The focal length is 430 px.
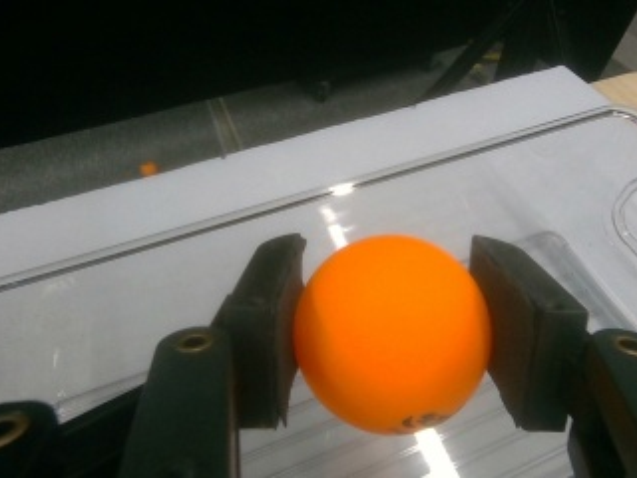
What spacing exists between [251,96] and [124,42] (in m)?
0.41

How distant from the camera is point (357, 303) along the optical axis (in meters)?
0.07

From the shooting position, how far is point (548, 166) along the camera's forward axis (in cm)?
17.2

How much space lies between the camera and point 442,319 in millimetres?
66

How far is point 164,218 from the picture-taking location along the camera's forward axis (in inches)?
9.09

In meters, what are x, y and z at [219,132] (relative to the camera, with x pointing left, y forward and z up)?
(0.281, 1.264, 0.307)

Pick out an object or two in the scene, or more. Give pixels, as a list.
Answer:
- clear plastic tray (624,162)

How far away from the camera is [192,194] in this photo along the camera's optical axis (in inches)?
9.48

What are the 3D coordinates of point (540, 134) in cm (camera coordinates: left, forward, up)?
(-8.2, 15.4, 3.9)

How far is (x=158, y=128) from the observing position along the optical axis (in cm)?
128.3

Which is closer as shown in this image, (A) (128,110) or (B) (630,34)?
(A) (128,110)

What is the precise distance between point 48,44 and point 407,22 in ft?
2.86

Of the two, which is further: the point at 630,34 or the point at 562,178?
the point at 630,34

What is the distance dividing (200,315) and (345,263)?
0.436ft

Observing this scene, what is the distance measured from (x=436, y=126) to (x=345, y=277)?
0.725 ft

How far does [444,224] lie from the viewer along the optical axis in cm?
21.6

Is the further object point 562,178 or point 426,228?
point 426,228

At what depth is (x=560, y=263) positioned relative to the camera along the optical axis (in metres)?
0.20
